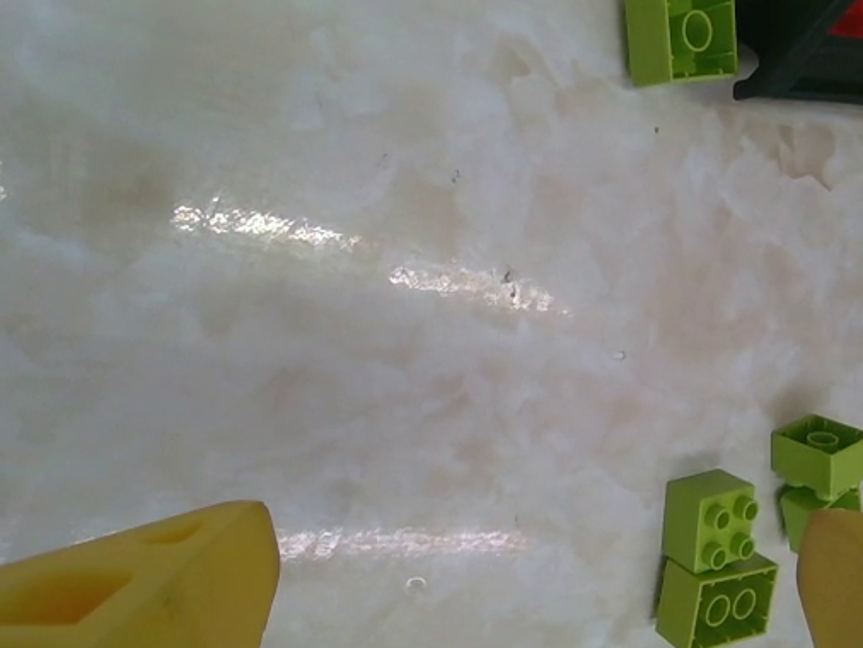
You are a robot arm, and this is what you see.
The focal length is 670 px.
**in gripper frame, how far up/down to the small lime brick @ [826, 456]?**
Down: 4.4 inches.

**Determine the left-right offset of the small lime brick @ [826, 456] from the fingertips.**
Right: 4.8 inches.

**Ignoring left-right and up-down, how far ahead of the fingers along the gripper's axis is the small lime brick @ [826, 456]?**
Approximately 6.0 inches.

